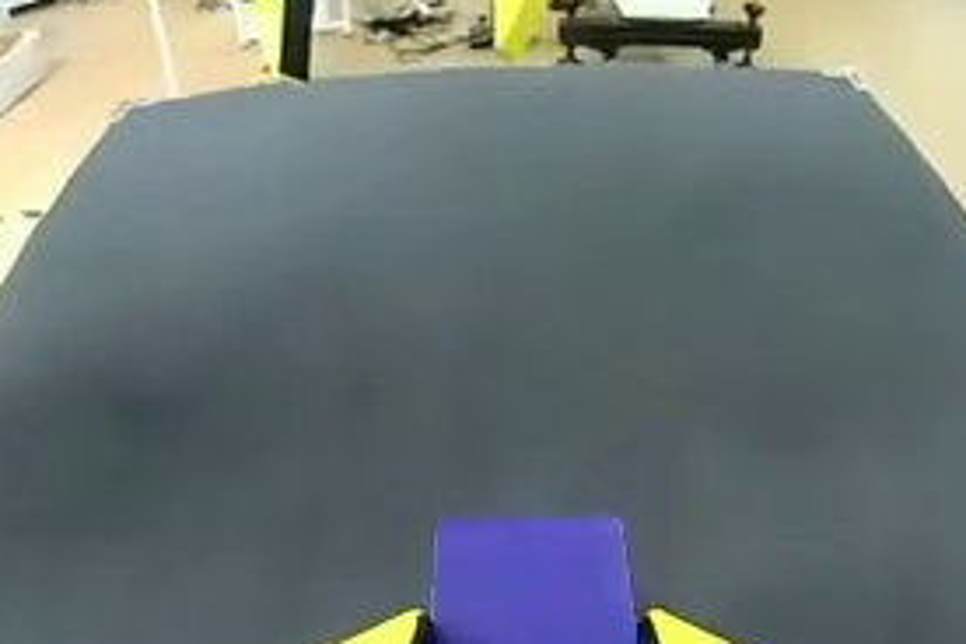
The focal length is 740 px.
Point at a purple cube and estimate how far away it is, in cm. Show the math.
Pixel: (533, 614)
Edge pixels: (431, 610), (631, 601)
Span in pixels = √((631 − 431)² + (610 − 601)²) = 200 px
Actual span ≈ 2.9 cm
Depth = focal length × actual span / span in pixels = 740 × 2.9 / 200 = 10.7 cm
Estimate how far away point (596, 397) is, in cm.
34.9
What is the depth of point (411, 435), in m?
0.331
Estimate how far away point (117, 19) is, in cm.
289.5
